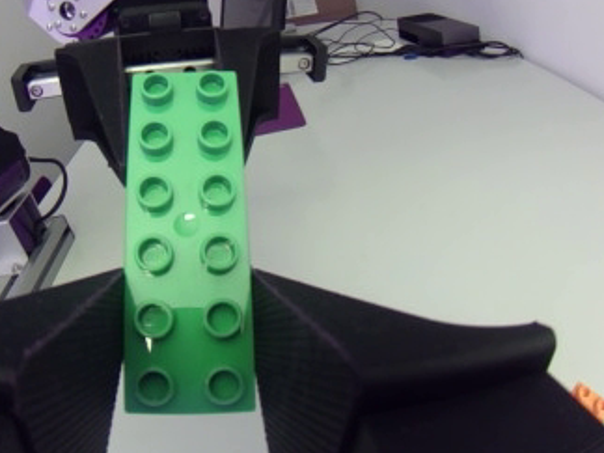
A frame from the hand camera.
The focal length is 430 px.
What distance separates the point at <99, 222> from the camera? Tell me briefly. 52.7 cm, roughly.
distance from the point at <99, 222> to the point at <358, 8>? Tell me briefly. That's roughly 192.7 cm.
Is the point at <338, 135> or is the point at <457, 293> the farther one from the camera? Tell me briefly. The point at <338, 135>.
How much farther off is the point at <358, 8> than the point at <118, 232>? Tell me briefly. Around 148.3 cm deeper.
